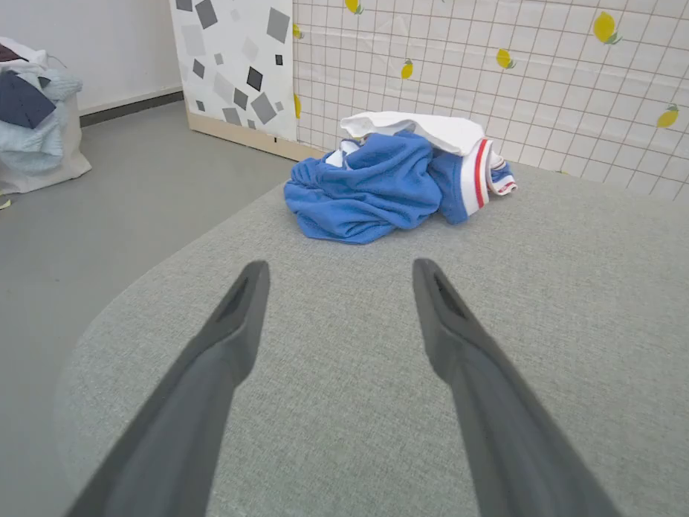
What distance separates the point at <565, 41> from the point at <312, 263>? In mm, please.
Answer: 830 mm.
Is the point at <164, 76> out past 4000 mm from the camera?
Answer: No.
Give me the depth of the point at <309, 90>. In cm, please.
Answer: 110.7 cm.
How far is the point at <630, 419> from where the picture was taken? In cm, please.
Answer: 20.0 cm.
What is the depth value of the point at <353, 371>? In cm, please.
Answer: 21.9 cm.
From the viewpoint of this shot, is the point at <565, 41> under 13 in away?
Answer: No.
